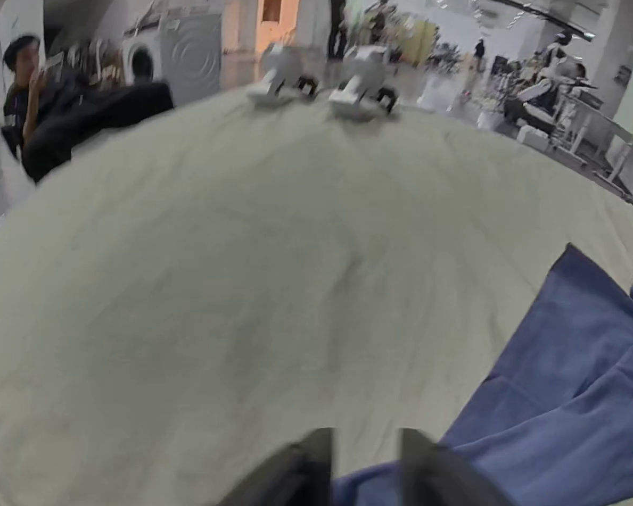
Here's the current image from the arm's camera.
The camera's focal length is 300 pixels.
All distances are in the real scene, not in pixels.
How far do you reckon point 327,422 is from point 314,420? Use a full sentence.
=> In the real scene, point 327,422 and point 314,420 are separated by 0.8 centimetres, point to point.
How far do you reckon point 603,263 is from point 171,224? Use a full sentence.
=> In the real scene, point 603,263 and point 171,224 are separated by 61.4 centimetres, point to point.
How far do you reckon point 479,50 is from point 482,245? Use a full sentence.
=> In the real scene, point 479,50 and point 482,245 are separated by 670.2 centimetres, point to point.
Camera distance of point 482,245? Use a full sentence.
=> From the viewpoint of this photo, point 482,245 is 32.3 centimetres away.
